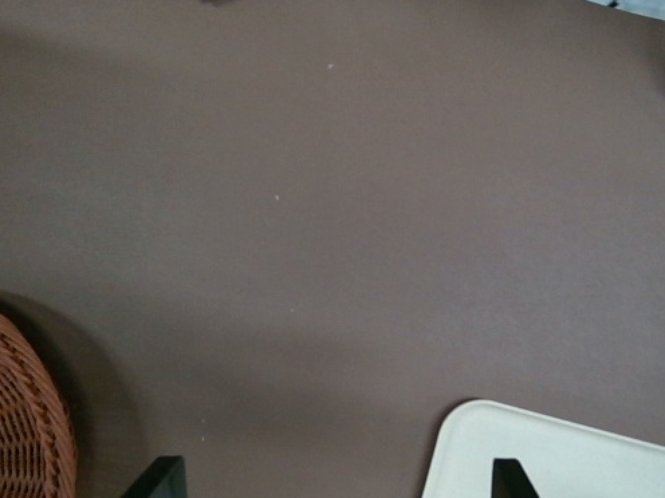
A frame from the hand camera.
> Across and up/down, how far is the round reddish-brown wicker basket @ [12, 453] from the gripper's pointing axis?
26.2 cm left and 9.9 cm down
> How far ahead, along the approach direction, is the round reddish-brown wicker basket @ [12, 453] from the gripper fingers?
approx. 21.0 cm
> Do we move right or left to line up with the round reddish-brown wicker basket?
left
